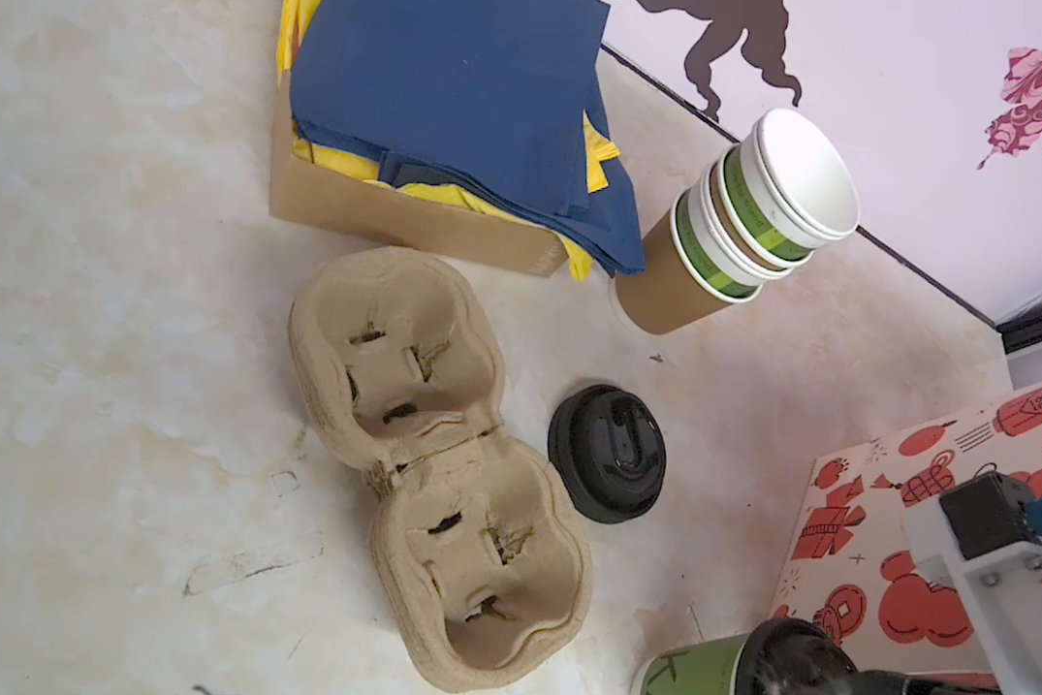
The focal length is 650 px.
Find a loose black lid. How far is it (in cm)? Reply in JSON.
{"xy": [606, 453], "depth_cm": 43.0}
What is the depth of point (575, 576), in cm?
34.5
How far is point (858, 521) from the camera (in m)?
0.468
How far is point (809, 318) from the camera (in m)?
0.657
